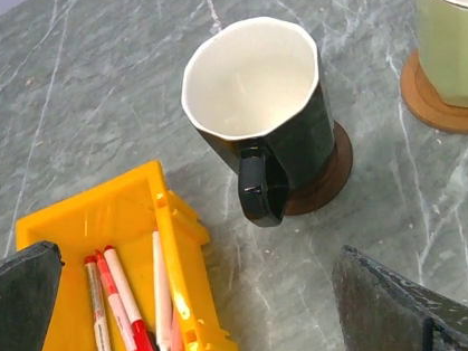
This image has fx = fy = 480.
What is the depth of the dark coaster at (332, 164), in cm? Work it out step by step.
True size ~ 7.0 cm
Opposite edges: (303, 214), (349, 137)
Size in the image = sqrt((349 - 303)**2 + (214 - 137)**2) = 90 px
Depth = focal length * true size / size in the image = 480 * 7.0 / 90 = 37.3 cm
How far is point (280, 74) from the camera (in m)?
0.299
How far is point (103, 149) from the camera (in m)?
0.458
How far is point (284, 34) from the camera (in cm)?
28.5
